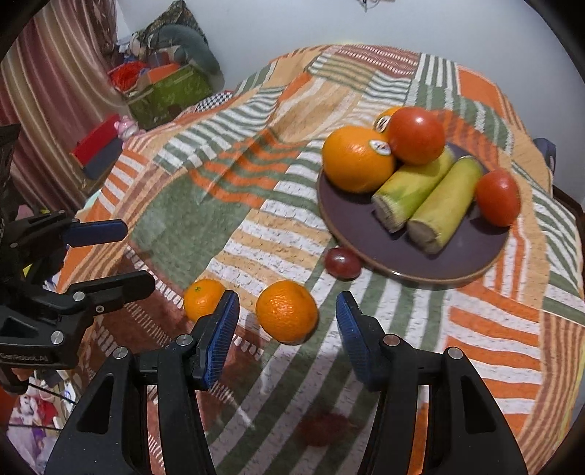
In camera coordinates, the dark plate at (358,223) has a depth of 179 mm.
In camera coordinates, the small red fruit at (343,264) has a depth of 151 mm.
In camera coordinates, the spot at pixel (259,141) has a depth of 260 mm.
In camera coordinates, the smaller mandarin at (203,297) has a depth of 138 mm.
In camera coordinates, the green box at (168,95) has a depth of 1017 mm.
In camera coordinates, the striped patchwork cloth at (227,204) has a depth of 227 mm.
For the larger mandarin at (287,316) versus the spot at pixel (212,211), closer to the camera is the larger mandarin at (287,316).
The distance between the lens and the spot at pixel (438,280) is 126 mm.
